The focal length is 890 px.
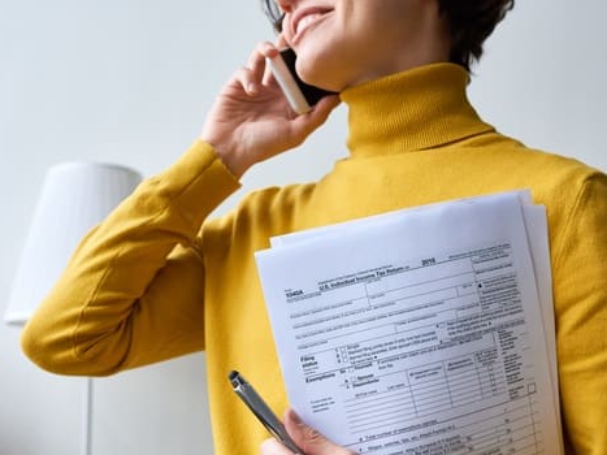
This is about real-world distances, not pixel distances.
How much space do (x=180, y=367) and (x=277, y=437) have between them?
1.22 metres

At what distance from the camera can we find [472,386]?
693 millimetres

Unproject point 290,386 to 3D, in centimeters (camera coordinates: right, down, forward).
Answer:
(-1, 13, 71)

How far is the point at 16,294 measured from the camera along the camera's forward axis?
5.68 ft

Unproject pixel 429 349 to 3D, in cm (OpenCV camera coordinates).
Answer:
(10, 9, 69)

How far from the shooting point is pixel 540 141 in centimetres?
184

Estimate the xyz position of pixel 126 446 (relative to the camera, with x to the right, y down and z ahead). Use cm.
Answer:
(-37, 46, 189)

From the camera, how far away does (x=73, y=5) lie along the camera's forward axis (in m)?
2.19

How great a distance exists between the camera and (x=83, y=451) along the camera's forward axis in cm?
178

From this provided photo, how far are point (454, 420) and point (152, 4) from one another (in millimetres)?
1682

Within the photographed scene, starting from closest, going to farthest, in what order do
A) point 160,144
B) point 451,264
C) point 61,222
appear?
point 451,264, point 61,222, point 160,144

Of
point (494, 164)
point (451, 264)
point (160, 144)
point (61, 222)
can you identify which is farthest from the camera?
point (160, 144)

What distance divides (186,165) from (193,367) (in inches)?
39.8

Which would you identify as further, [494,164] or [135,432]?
[135,432]

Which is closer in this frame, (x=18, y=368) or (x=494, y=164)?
(x=494, y=164)

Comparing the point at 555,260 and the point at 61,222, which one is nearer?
the point at 555,260

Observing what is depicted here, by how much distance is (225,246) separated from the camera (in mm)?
990

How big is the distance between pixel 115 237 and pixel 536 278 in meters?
0.44

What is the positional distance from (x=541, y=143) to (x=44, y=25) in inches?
48.5

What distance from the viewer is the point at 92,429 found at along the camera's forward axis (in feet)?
6.22

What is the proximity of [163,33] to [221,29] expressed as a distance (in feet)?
0.48

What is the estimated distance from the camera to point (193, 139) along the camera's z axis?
6.69 feet

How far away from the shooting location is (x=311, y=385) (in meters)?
0.70
